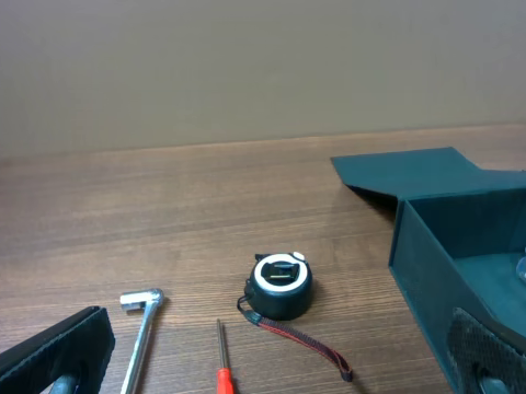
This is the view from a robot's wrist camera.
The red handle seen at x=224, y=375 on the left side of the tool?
Yes
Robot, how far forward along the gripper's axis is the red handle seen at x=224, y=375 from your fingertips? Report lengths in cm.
9.6
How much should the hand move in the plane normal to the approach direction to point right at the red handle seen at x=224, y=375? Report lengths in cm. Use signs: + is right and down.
(-4.0, 14.7)
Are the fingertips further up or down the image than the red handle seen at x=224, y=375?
Up
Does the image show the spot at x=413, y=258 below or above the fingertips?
Above
